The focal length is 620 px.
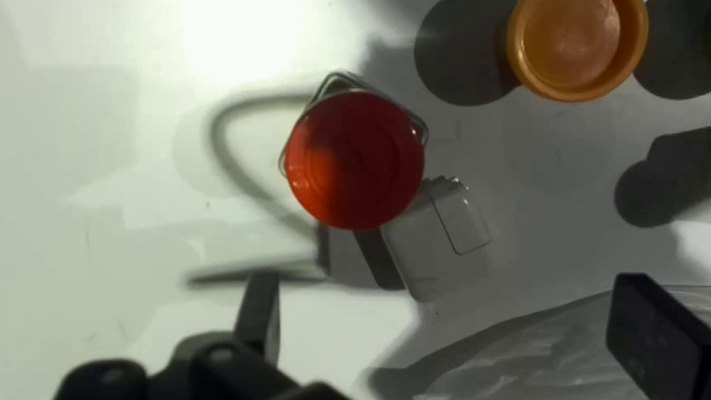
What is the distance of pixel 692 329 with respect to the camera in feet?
0.42

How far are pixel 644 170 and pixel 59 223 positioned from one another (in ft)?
0.95

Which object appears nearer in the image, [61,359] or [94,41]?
[94,41]

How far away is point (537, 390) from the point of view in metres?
0.28

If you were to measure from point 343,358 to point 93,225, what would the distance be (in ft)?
0.48

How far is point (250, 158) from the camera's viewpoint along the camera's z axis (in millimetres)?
300

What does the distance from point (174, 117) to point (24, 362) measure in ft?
0.52

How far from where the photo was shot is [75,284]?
0.31m

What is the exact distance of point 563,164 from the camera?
11.93 inches

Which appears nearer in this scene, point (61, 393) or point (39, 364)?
point (61, 393)

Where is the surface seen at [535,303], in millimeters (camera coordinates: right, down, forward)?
(91, 53, 319)

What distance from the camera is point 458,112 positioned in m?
0.30

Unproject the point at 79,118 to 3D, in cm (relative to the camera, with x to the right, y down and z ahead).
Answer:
(-13.3, -3.9, 29.4)

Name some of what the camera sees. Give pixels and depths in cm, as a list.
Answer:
- white block (436, 240): 27.9 cm
- red-lidded jar (353, 159): 19.3 cm

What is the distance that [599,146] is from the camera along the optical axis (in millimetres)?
301

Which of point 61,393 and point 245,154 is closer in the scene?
point 61,393

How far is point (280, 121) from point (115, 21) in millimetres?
88

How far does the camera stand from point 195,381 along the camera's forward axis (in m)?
0.11
